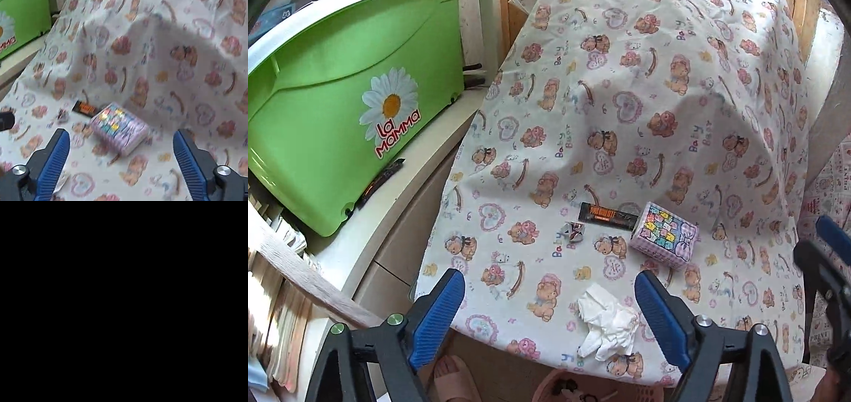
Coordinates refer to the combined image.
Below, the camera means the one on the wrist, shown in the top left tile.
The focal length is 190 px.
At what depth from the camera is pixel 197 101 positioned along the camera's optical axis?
27.4cm

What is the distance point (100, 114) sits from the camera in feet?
0.942

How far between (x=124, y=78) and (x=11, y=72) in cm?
31.5

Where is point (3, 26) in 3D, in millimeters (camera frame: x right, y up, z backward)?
(-312, 183, -402)

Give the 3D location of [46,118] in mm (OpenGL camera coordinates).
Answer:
(-139, -34, -329)

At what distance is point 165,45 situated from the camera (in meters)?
0.247

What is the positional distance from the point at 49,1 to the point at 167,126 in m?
0.540

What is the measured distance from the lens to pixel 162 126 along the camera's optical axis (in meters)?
0.293

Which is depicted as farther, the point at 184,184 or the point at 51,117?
the point at 51,117

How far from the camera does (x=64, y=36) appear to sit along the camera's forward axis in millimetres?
391

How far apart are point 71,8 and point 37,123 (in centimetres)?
26.4

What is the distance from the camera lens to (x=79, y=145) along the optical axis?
28.7 cm

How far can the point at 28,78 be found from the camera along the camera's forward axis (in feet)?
1.231

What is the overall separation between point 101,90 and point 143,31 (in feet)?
0.419

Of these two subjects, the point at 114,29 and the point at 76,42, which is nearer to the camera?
the point at 114,29

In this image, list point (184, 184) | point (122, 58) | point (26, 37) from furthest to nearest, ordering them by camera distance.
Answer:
point (26, 37) → point (122, 58) → point (184, 184)

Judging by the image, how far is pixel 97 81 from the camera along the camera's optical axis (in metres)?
0.332
